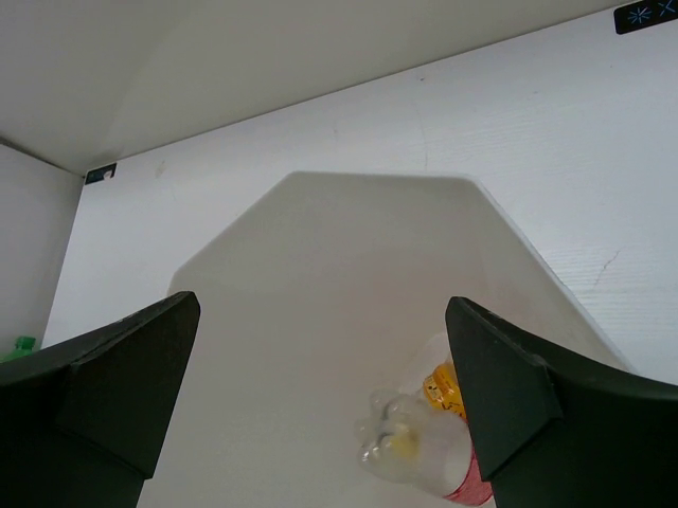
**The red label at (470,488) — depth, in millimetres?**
370 millimetres.

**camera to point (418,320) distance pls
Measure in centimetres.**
44.6 centimetres.

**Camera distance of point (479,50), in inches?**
19.7 inches.

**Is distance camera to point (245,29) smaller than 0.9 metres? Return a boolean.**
True

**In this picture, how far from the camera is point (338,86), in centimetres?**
59.3 centimetres.

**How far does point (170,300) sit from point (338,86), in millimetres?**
532 millimetres.

